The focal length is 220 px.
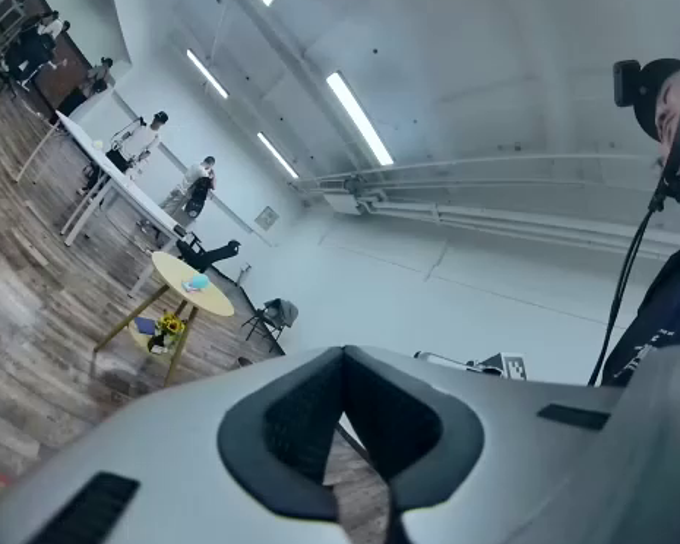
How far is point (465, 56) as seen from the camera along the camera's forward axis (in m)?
1.620

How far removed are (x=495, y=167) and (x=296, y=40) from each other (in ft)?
12.680

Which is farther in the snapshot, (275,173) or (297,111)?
(275,173)

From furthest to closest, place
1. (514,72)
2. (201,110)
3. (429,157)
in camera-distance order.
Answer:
(201,110) → (429,157) → (514,72)

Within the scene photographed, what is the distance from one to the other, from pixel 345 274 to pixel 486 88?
148.08 inches

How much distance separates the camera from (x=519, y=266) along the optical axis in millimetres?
2372

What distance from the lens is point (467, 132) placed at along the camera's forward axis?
2.520 m

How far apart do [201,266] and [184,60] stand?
18.602 feet

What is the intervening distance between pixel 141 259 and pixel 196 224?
10.082 feet

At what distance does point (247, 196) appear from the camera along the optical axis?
5991 millimetres

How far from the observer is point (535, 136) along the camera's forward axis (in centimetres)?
194.7

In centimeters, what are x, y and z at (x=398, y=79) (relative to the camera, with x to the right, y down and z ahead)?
(84.3, -271.6, 235.3)

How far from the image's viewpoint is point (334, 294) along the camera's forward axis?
13.681 ft

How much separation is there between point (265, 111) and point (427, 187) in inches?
159.71

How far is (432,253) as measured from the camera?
333.7cm

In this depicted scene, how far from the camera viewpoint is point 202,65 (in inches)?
112.61

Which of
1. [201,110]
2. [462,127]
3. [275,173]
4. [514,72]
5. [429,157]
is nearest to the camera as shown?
[514,72]

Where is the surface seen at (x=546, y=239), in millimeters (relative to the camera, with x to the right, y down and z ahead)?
(2484, -296, 2049)

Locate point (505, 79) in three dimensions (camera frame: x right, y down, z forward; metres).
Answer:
(1.988, -2.191, 1.601)

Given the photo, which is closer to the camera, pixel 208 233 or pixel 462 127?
pixel 462 127

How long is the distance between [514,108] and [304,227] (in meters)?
5.674

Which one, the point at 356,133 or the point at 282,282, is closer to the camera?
the point at 356,133

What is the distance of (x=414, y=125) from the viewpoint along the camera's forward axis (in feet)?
9.547
